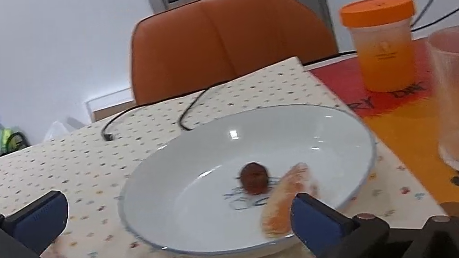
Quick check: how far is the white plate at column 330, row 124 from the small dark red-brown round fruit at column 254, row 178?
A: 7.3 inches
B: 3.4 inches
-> B
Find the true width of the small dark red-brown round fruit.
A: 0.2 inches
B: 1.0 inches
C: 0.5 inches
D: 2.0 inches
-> B
